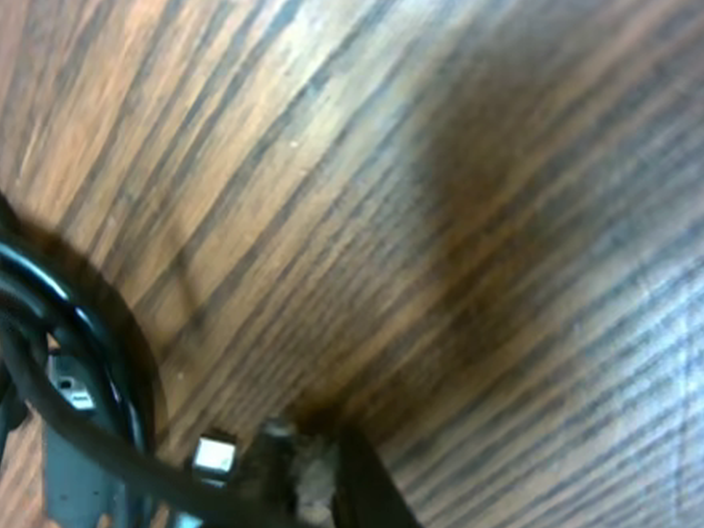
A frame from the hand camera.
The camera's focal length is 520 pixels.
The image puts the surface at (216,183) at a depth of 0.087m.
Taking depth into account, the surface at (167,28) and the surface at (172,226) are 0.033m apart.
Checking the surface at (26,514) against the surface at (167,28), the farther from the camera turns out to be the surface at (26,514).
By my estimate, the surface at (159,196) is 0.091m from the camera.
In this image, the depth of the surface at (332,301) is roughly 0.090m.
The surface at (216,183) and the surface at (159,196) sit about 0.012m from each other.
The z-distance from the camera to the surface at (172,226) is 0.092m.
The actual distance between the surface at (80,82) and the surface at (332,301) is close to 0.058m.
